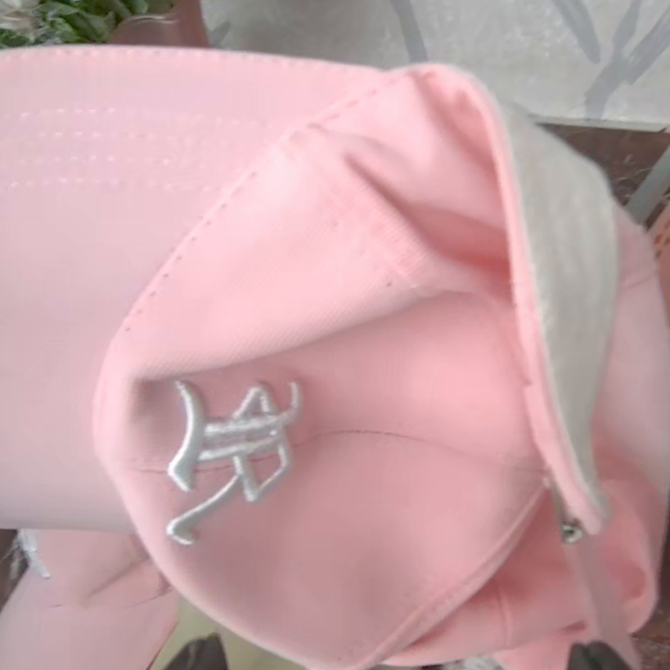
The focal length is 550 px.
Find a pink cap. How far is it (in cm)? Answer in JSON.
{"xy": [271, 301], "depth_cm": 12.7}
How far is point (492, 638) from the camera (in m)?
0.17
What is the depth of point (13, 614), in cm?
43.1
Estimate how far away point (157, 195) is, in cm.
12.8
